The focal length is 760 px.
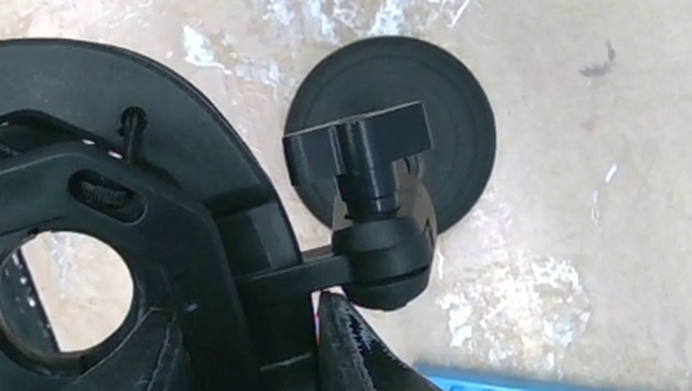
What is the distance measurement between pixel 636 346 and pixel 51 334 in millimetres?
329

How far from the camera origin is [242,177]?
123 mm

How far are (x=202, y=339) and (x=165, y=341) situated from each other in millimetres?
11

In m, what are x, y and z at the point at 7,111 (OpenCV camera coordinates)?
(-0.053, -0.013, 0.115)

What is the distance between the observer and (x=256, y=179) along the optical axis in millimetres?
124

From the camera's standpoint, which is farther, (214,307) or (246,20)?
(246,20)

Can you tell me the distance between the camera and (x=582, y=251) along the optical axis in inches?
16.36

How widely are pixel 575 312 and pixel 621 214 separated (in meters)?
0.057

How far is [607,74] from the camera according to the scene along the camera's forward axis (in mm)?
403

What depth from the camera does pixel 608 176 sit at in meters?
0.410

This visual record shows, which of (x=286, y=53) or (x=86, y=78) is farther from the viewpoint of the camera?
(x=286, y=53)

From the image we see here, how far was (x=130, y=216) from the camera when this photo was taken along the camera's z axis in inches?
4.42

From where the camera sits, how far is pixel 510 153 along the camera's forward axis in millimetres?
411

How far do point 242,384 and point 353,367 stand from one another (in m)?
0.025

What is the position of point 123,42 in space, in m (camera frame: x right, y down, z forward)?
(-0.123, -0.084, 0.412)

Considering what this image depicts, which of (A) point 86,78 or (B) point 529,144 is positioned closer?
(A) point 86,78

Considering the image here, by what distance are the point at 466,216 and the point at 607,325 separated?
0.311ft

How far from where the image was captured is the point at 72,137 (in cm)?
12.1

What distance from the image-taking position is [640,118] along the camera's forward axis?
406 mm

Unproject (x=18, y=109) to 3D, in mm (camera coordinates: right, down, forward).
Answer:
(-52, -14, 115)
